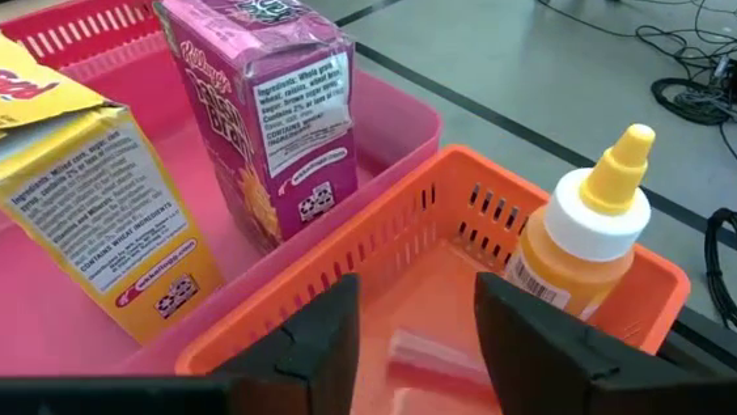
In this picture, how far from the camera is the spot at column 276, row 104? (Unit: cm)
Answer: About 13.2 centimetres
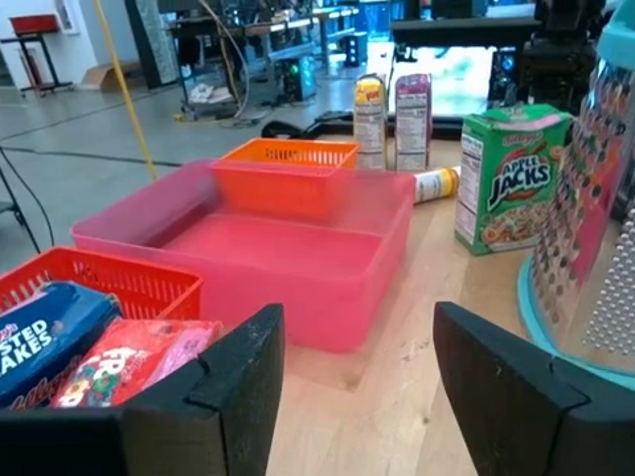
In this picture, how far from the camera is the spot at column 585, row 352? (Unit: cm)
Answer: About 25.7 centimetres
